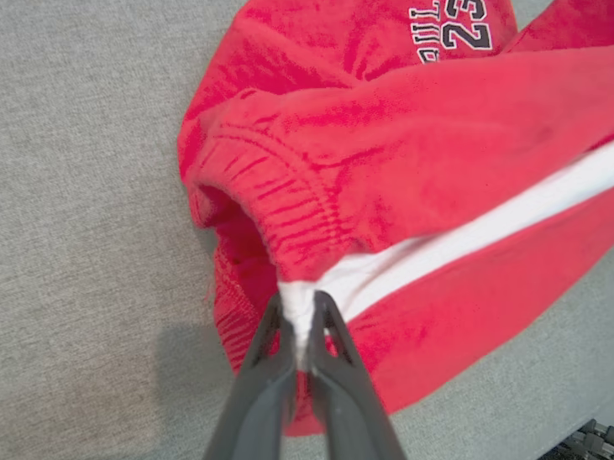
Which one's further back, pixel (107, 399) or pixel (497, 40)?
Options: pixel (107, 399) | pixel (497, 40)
pixel (497, 40)
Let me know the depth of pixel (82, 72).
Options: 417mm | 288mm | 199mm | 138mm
199mm
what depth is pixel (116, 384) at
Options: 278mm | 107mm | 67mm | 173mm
173mm
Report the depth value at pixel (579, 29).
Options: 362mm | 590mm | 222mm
222mm
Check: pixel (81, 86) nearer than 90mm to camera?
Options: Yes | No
No
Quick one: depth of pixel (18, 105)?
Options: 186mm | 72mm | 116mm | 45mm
186mm
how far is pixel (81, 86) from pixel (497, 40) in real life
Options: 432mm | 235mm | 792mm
235mm
